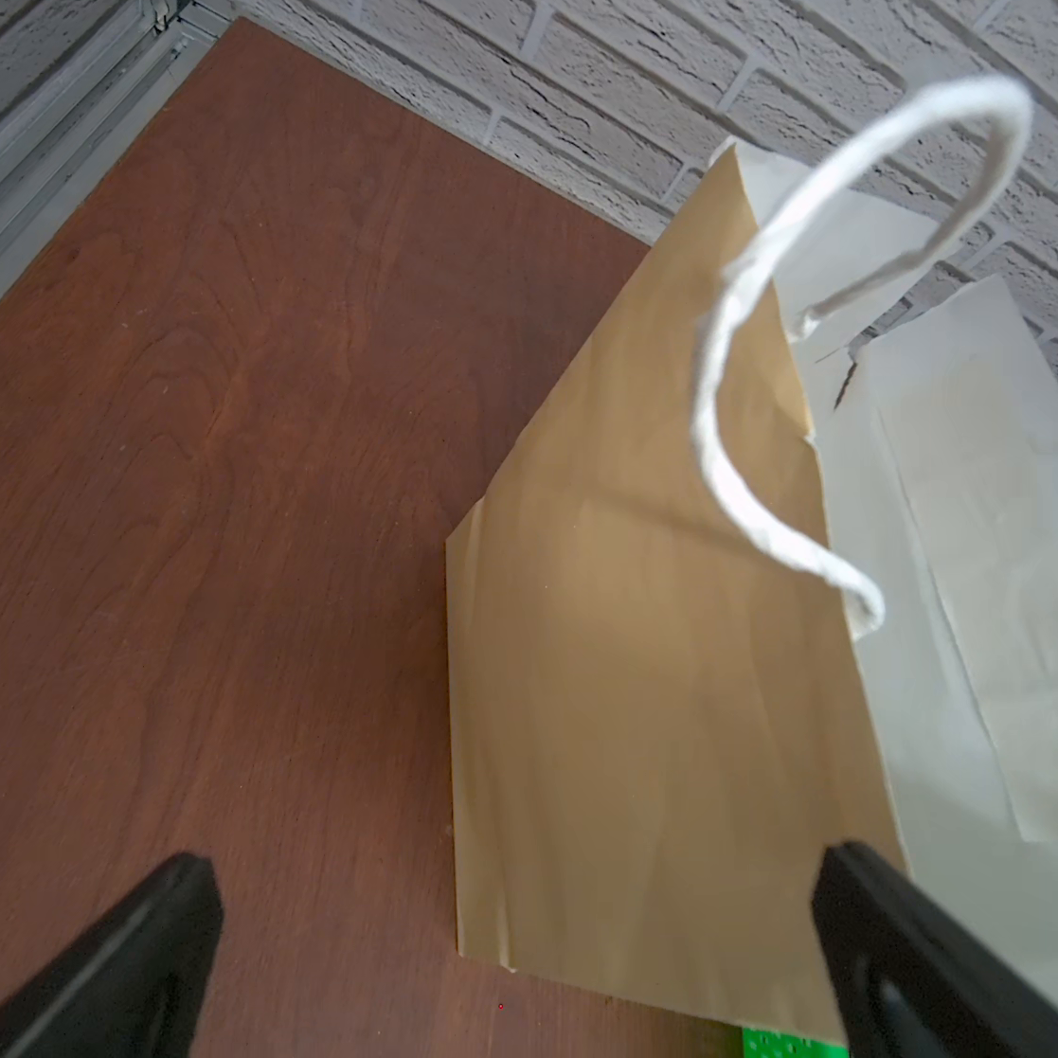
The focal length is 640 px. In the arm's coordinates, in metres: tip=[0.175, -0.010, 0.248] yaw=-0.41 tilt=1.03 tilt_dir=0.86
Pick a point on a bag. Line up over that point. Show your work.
Bag: pixel (685, 736)
Spot straight below the gripper: (291, 869)
Offset right in the image ≈ 0.066 m
Offset up in the image ≈ 0.028 m
Image right, in the arm's axes = (cos(yaw), sin(yaw)) = (cos(-0.41), sin(-0.41)) = (0.917, -0.399)
Image up, in the arm's axes = (-sin(yaw), cos(yaw)) = (0.399, 0.917)
Move = offset right × image right + offset up × image up = 0.066 × (0.917, -0.399) + 0.028 × (0.399, 0.917) = (0.072, -0.001) m
New position = tip + move = (0.175, -0.010) + (0.072, -0.001) = (0.247, -0.011) m
Distance to move = √(0.072² + (-0.001)²) = 0.072 m
Lined up before the move (within 0.02 m)? 0.072 ≥ 0.02, so no
